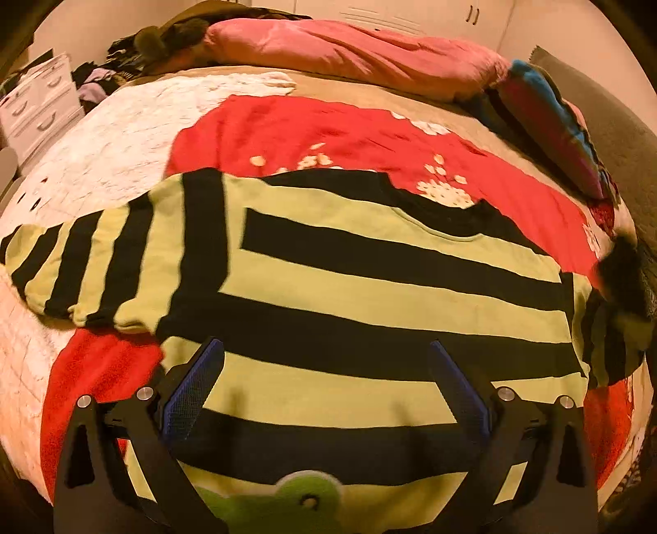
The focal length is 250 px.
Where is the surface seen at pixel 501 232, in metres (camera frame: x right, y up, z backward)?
(0.213, 0.046, -0.249)

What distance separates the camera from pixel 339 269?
20.5cm

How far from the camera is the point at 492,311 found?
0.202 m

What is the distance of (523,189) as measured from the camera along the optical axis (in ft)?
1.126

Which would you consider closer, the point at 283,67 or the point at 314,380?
the point at 314,380

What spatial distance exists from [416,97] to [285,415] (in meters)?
0.737

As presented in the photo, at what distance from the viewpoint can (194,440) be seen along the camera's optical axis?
0.114 metres

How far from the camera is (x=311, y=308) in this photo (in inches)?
7.19

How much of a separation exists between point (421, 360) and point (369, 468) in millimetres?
90

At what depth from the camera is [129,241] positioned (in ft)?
0.612

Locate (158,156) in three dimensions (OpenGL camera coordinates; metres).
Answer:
(-0.233, 0.158, -0.266)

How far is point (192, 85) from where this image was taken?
0.433 metres

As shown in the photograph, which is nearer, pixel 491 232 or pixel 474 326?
pixel 474 326

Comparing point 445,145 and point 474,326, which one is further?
point 445,145

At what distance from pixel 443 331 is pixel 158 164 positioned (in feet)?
1.234

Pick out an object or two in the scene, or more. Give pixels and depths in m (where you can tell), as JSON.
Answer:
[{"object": "whole striped sweater", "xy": [370, 296], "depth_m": 0.197}, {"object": "red floral blanket", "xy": [312, 127], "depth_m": 0.304}, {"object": "pink duvet", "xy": [349, 49]}]

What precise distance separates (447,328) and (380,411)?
0.301 feet

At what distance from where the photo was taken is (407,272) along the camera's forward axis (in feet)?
0.699
